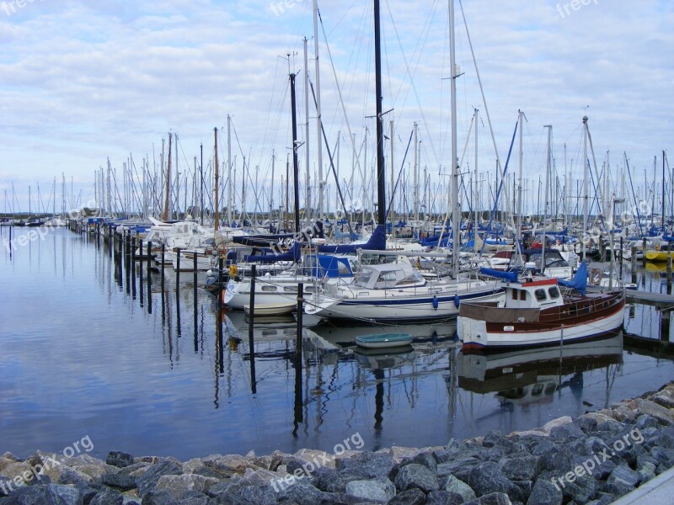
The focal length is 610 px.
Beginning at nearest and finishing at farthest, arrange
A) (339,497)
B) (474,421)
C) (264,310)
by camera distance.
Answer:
(339,497), (474,421), (264,310)

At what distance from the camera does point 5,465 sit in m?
10.5

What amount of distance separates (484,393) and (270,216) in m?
56.0

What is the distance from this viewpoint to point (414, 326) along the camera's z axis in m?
25.1

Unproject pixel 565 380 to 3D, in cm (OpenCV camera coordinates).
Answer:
(686, 383, 1827)

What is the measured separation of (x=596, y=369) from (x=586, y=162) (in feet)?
64.5

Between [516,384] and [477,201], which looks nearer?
[516,384]

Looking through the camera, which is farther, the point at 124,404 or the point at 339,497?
the point at 124,404

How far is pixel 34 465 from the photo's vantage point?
10.4 metres

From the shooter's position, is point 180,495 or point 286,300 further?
point 286,300

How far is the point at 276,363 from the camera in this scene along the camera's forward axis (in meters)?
20.0

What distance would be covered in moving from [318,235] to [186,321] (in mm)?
7478

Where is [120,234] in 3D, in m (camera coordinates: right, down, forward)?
(-22.50, -1.88, 63.16)

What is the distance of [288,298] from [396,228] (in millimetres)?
39750

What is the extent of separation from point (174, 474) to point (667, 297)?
2268cm

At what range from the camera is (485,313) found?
66.8 ft

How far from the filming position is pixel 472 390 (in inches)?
675

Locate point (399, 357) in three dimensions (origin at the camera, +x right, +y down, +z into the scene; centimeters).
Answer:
(213, 356, 2069)

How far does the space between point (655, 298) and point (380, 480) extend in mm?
20618

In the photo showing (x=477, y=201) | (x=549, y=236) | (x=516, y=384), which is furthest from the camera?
(x=549, y=236)

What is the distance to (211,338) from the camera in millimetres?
23734

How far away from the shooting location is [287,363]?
20.0 m

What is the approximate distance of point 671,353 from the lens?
21.3 metres
